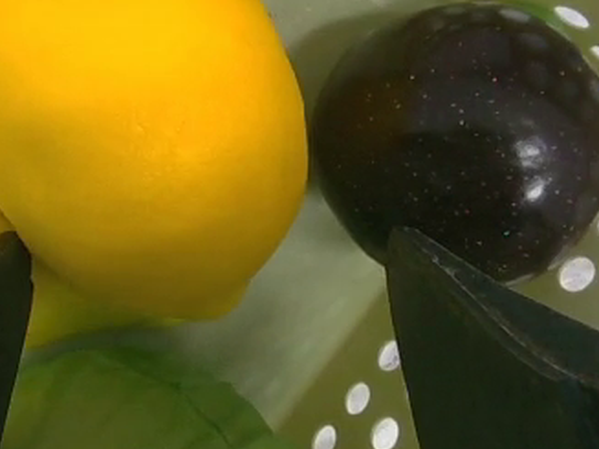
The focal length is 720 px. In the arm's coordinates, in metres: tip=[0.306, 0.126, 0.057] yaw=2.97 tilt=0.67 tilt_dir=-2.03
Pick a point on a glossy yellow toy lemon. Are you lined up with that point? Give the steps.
Glossy yellow toy lemon: at (130, 109)
Going straight down, the gripper lands at: (206, 249)
Error right in the picture ~ -0.016 m
Error up in the picture ~ 0.033 m
Picture right, in the arm's axes = (cos(yaw), sin(yaw)) = (cos(2.97), sin(2.97)) = (-0.985, 0.171)
Picture up, in the arm's axes = (-sin(yaw), cos(yaw)) = (-0.171, -0.985)
Move = error right * picture right + error up * picture up = -0.016 * (-0.985, 0.171) + 0.033 * (-0.171, -0.985) = (0.010, -0.035) m
New position = tip + move = (0.306, 0.126) + (0.010, -0.035) = (0.316, 0.091) m
Distance to move = sqrt(0.010**2 + (-0.035)**2) = 0.036 m
Lined up (within 0.02 m)? 0.036 >= 0.02, so no
